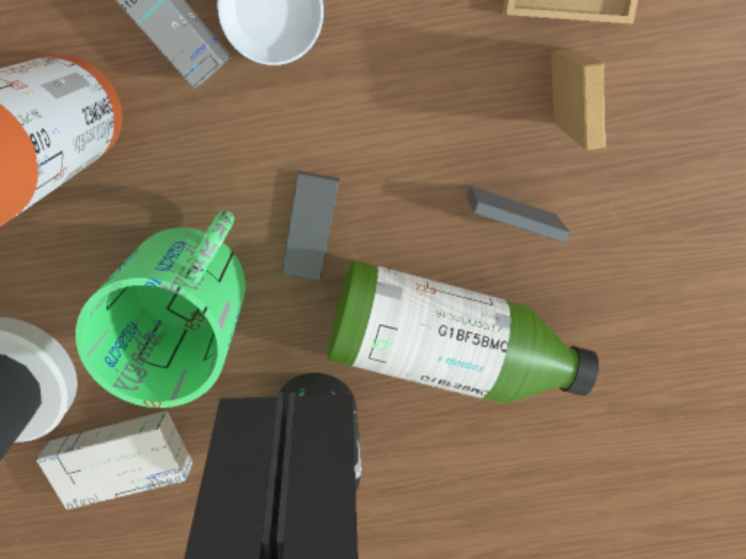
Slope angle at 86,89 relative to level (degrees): 90°
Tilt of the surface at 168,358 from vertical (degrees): 2°
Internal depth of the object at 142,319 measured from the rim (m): 0.081 m
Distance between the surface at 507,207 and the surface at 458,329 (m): 0.078 m
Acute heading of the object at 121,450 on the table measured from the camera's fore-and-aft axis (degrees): 74°
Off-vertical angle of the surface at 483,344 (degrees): 62°
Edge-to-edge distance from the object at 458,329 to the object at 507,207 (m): 0.048 m
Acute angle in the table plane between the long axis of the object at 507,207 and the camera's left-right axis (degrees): 19°
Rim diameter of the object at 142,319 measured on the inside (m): 0.073 m
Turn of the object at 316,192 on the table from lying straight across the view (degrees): 79°
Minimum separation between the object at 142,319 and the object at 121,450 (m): 0.065 m
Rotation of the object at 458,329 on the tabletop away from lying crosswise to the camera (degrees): 16°
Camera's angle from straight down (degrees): 24°
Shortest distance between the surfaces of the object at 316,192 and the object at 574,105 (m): 0.133 m
